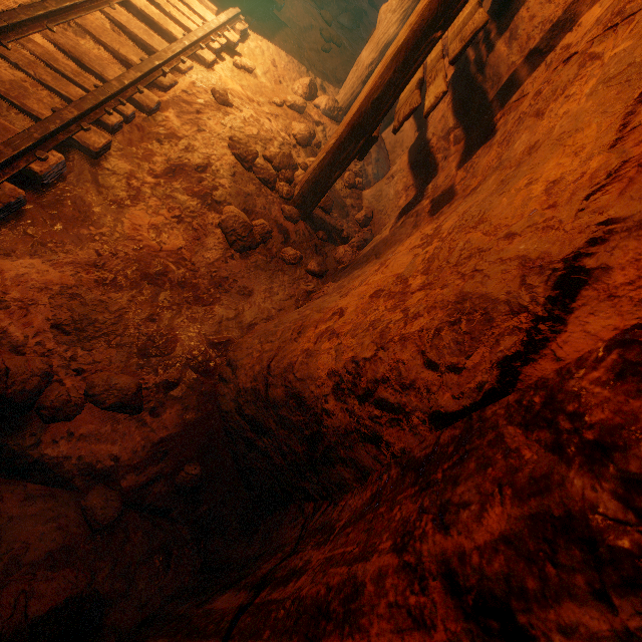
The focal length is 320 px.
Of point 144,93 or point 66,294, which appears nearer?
point 66,294

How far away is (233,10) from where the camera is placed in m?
4.09

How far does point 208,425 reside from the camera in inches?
77.1

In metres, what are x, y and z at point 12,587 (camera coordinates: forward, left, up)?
(1.16, 1.11, -0.96)

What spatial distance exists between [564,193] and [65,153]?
3066 mm

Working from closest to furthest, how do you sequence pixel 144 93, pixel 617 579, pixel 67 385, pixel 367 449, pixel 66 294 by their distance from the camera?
pixel 617 579 < pixel 367 449 < pixel 67 385 < pixel 66 294 < pixel 144 93

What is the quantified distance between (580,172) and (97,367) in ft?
7.95

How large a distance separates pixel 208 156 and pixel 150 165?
0.51 m

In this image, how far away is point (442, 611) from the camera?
0.58 m

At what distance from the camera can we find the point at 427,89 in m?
2.02

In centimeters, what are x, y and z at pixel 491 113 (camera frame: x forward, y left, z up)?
(243, -129, 157)

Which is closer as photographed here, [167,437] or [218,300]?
[167,437]

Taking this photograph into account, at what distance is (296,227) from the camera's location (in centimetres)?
325

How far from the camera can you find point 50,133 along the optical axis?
213cm

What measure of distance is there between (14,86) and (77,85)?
46 cm

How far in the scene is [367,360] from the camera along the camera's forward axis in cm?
130

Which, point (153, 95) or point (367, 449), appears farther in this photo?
point (153, 95)

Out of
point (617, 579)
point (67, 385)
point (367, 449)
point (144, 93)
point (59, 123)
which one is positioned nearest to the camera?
point (617, 579)

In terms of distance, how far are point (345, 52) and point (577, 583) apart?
783 cm

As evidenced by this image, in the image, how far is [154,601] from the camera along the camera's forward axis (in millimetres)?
1479

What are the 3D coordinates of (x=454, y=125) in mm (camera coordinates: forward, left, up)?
(2984, -1245, 1814)

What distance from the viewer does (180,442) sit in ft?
6.10

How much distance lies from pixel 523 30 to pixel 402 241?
1747mm
